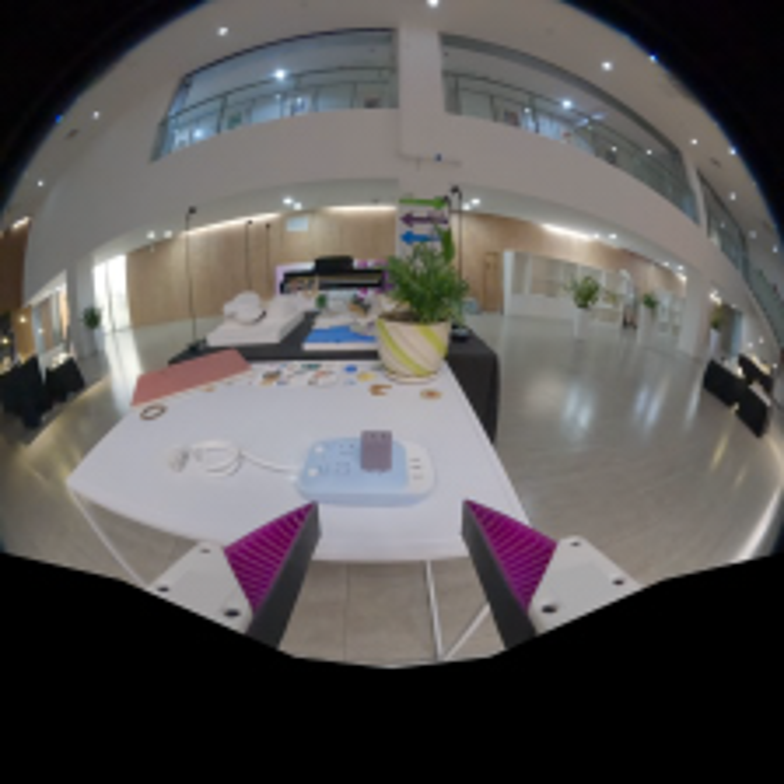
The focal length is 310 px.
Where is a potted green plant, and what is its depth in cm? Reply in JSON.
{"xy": [425, 292], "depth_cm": 61.0}
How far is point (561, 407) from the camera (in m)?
2.292
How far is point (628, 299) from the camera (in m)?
5.157
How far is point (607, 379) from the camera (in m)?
2.879
